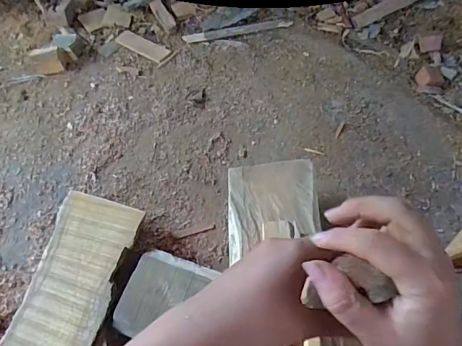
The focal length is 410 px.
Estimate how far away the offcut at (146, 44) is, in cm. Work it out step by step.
Edges: (118, 35), (166, 57)
True size ≈ 12.4 cm
Size in pixels = √((166 − 118)² + (57 − 35)²) = 53 px
Depth = focal length × true size / size in pixels = 410 × 12.4 / 53 = 95.9 cm
